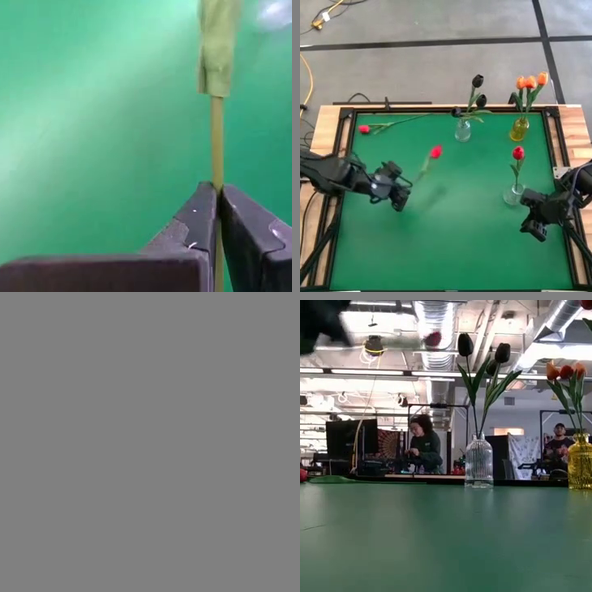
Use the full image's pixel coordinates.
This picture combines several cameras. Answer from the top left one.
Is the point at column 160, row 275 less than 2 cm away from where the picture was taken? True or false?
False

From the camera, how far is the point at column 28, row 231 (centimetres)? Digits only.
24.1

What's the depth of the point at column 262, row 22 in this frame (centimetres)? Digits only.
38.9

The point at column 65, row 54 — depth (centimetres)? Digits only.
28.0

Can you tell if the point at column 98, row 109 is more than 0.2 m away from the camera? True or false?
True

